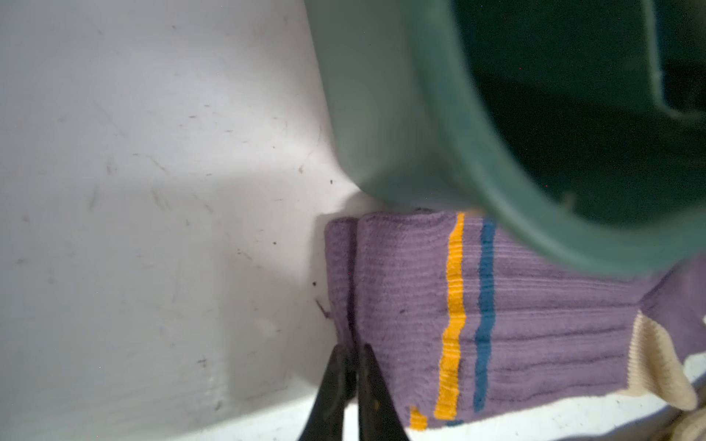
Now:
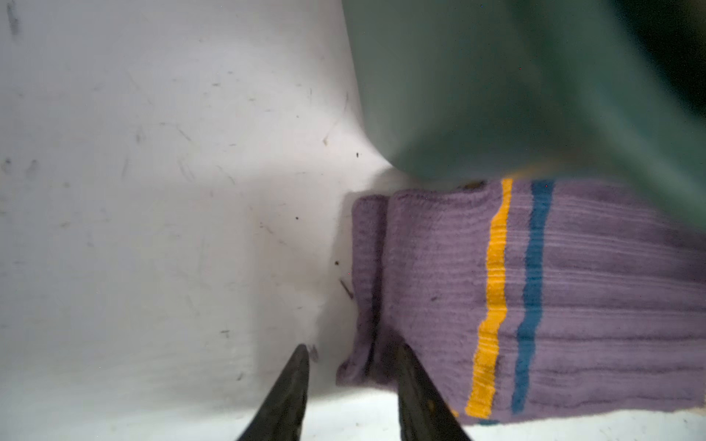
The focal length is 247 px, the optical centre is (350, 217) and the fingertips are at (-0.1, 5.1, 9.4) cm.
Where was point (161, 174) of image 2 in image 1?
[133, 205]
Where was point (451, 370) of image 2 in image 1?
[420, 378]
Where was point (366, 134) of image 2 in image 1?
[338, 162]
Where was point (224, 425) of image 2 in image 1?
out of view
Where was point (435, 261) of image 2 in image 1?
[401, 276]
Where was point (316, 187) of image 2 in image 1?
[293, 212]
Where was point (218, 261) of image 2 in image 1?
[195, 289]
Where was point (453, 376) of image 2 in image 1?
[422, 383]
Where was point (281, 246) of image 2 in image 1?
[258, 271]
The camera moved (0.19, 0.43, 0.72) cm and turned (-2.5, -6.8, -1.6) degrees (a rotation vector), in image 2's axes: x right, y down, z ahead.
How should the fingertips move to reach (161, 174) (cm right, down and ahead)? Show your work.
Match in image 1: (133, 205)
Lens distortion: small
With the camera's turn undone = (133, 205) rotated by (2.5, 6.8, 1.6) degrees = (180, 191)
Disparity in x = 180 − 161 = 19 px
Pixels from centre = 180 − 350 = -170 px
Depth = (focal length × move right − pixels from centre × move ahead) / disparity = (247 × 0.19 − (-170) × 0.72) / 19 = (46.93 − (-122.4)) / 19 = 169.33 / 19 = 8.9 cm
Right of the camera = (x − centre x) × depth / focal length = (161 − 350) × 8.9 / 247 = -6.8 cm
Down from the camera = (y − centre y) × depth / focal length = (174 − 217) × 8.9 / 247 = -1.5 cm
Offset = (right, down, depth) − fingertips = (-6.8, -1.5, 8.9) − (-0.1, 5.1, 9.4) = (-6.7, -6.6, -0.5) cm
Between the fingers? no
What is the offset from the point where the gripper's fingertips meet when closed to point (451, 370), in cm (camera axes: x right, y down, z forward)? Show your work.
Match in image 1: (420, 378)
Lens distortion: small
With the camera's turn undone = (420, 378) rotated by (2.5, 6.8, 1.6) degrees = (446, 371)
Disparity in x = 446 − 451 = -5 px, too small to triangulate
Depth ≈ 10.1 cm
Right of the camera ≈ 4.1 cm
Down from the camera ≈ 5.9 cm
Offset = (right, down, depth) − fingertips = (4.1, 5.9, 10.1) − (-0.1, 5.1, 9.4) = (4.2, 0.8, 0.7) cm
Between the fingers? maybe
